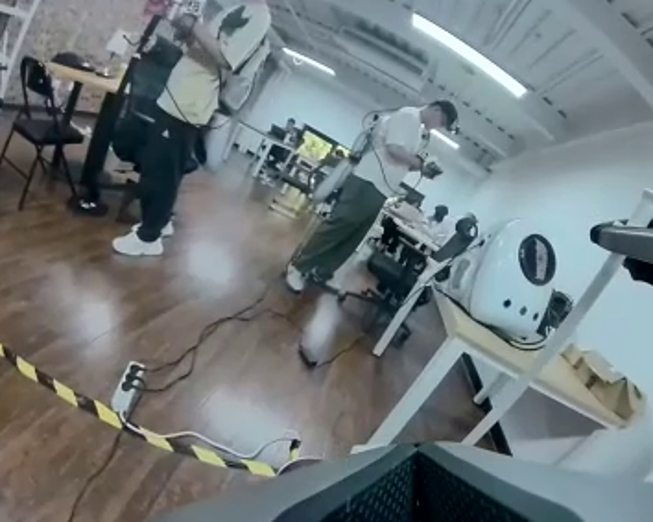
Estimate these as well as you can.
Prompt: What's nearer the camera in this picture, pixel (570, 201) or pixel (581, 419)?
Response: Pixel (581, 419).

Prompt: What's nearer the camera in this picture, pixel (242, 482) or pixel (360, 318)?
Response: Pixel (242, 482).

Prompt: What's nearer the camera in this picture, pixel (522, 366) or pixel (264, 255)?
Response: Pixel (522, 366).

Prompt: Estimate depth: pixel (305, 65).
Response: 5.08 metres.

